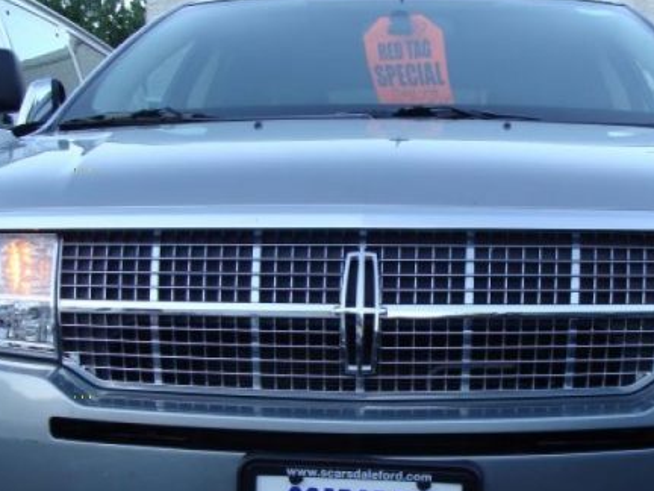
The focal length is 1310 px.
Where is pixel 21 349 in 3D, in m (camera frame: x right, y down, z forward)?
(-0.52, 0.18, 2.23)

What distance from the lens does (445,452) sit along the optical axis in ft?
6.58

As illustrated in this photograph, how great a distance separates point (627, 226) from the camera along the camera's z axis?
2142 millimetres

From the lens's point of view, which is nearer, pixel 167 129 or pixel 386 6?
pixel 167 129

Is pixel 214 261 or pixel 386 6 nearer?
pixel 214 261

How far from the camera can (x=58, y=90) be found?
145 inches

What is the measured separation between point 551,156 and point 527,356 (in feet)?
1.51

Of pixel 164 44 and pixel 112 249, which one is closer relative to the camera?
pixel 112 249

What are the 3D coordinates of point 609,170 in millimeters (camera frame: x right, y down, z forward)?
(505, -134, 2330)

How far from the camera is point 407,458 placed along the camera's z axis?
6.55 feet

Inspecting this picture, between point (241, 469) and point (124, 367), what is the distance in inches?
12.0

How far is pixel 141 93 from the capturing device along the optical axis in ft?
11.1

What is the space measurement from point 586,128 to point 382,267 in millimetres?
885

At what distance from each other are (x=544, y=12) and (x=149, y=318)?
6.15 ft

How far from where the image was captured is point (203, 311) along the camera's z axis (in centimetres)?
216

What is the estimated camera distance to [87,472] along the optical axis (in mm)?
2073

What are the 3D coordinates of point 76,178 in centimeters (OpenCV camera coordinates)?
(-45, -12, 238)

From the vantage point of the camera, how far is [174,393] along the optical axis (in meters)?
2.15

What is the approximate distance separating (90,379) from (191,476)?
0.27m

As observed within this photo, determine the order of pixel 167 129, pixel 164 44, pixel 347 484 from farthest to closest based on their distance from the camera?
pixel 164 44
pixel 167 129
pixel 347 484

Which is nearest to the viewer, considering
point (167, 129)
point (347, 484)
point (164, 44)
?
point (347, 484)

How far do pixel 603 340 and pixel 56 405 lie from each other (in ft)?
2.95

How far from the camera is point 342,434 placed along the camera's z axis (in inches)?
79.3
